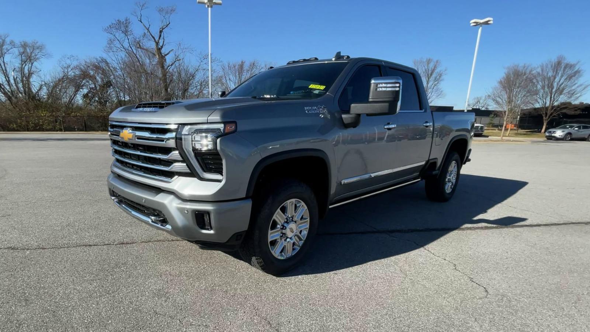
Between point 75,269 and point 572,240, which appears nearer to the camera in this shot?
point 75,269

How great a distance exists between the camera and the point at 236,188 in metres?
2.45

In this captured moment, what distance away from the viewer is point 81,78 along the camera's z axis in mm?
31500

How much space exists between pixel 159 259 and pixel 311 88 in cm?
234

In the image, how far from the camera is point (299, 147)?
280 cm

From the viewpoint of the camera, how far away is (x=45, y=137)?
68.0 ft

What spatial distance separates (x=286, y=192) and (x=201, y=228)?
0.76 m

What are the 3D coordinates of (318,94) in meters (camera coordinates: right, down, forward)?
(0.24, -0.72, 3.30)

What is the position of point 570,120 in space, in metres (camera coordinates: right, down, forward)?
(35.50, -5.92, 41.81)

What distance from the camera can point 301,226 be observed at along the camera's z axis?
3.06m

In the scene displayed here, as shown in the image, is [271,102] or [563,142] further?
[563,142]

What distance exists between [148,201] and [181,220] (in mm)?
397

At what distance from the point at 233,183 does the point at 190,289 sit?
3.45 feet

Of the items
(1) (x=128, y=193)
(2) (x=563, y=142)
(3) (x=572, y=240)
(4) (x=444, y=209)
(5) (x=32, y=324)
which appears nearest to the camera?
(5) (x=32, y=324)

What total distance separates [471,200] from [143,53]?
26274mm

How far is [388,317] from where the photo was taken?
242 centimetres

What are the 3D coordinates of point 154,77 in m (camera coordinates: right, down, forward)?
(-9.95, -6.24, 22.92)

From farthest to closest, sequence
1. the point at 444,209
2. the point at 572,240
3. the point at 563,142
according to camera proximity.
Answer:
the point at 563,142
the point at 444,209
the point at 572,240

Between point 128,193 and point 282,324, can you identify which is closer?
point 282,324

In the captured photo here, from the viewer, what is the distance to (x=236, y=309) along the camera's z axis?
8.13ft

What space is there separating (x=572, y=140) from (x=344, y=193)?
1532 inches

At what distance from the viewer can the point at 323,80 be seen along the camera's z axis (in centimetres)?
352

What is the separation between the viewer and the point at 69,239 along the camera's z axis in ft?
12.0
